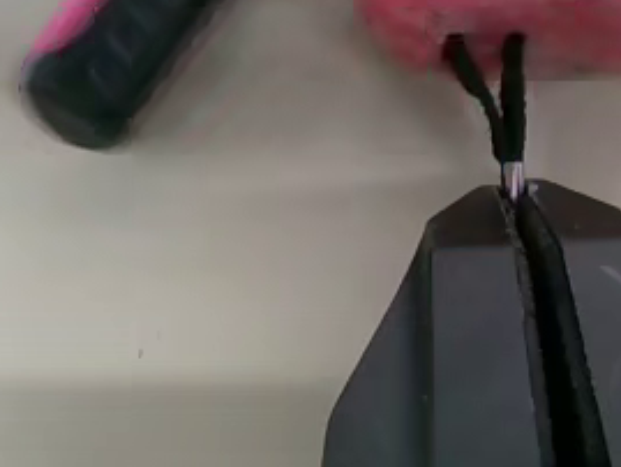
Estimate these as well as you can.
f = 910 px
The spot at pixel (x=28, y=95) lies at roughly 10 cm from the camera.
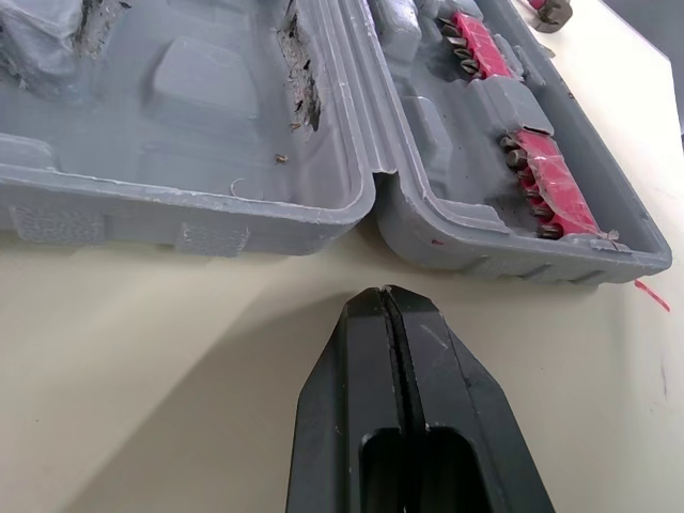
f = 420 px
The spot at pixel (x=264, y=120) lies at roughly 12 cm from the camera.
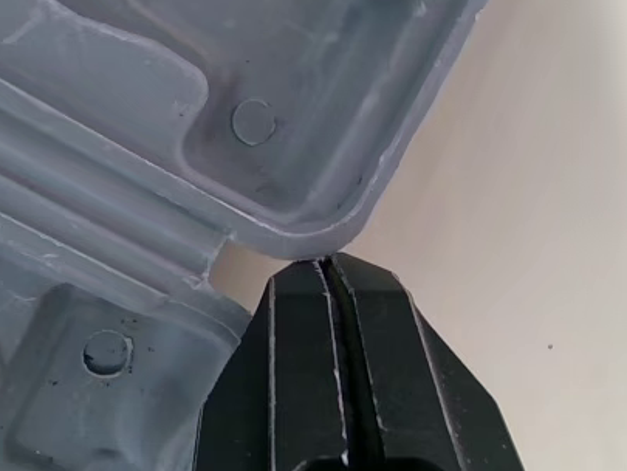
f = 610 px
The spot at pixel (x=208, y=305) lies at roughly 9 cm from the camera.
